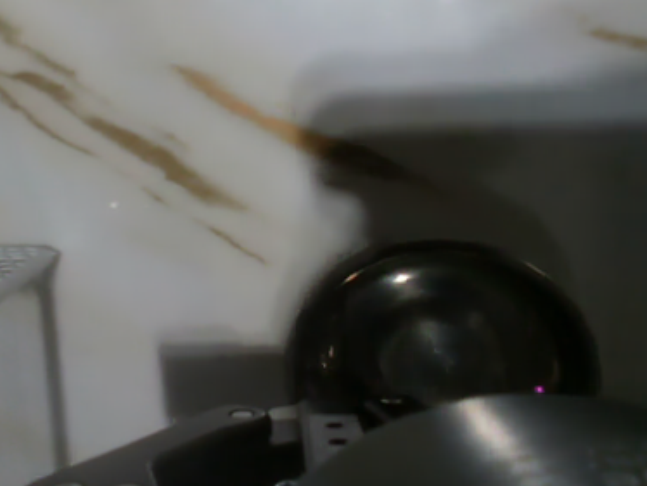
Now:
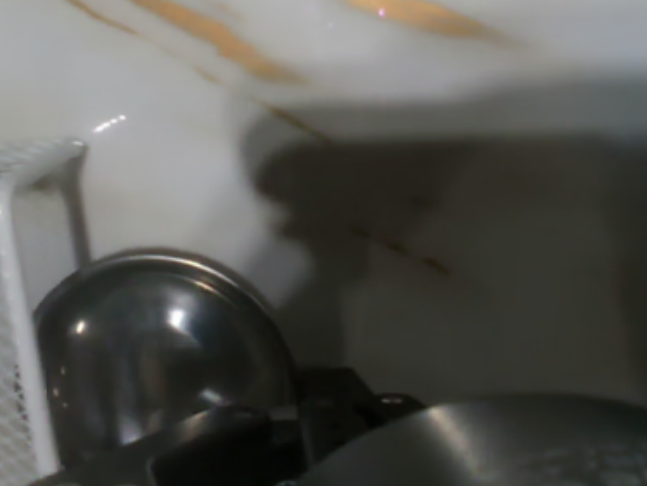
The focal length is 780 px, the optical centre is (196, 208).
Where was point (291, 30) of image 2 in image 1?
[231, 161]
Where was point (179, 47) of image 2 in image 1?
[130, 169]
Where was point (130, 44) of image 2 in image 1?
[86, 163]
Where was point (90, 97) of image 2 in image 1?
[49, 208]
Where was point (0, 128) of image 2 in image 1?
out of view
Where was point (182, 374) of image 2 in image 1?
hidden
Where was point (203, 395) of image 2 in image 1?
out of view
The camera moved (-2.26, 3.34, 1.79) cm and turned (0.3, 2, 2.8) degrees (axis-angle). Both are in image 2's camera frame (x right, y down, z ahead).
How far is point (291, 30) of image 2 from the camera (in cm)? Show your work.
Same point in image 1: (231, 161)
Lens distortion: small
Corrected for the turn = (231, 161) rotated by (-0.3, -2, -2.8) degrees = (202, 164)
Disparity in y = 164 - 30 = 134 px
Pixels from centre = 164 - 208 = -44 px
Depth = (focal length × move down - pixels from centre × move ahead) / disparity = (780 × 3.34 - (-44) × 1.79) / 134 = (2605.2 - (-78.76)) / 134 = 2683.96 / 134 = 20.0 cm
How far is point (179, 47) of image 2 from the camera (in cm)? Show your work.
Same point in image 1: (130, 169)
Lens distortion: small
Corrected for the turn = (130, 169) rotated by (-0.3, -2, -2.8) degrees = (101, 177)
Disparity in y = 177 - 47 = 130 px
Pixels from centre = 177 - 208 = -31 px
Depth = (focal length × move down - pixels from centre × move ahead) / disparity = (780 × 3.34 - (-31) × 1.79) / 130 = (2605.2 - (-55.49)) / 130 = 2660.69 / 130 = 20.5 cm
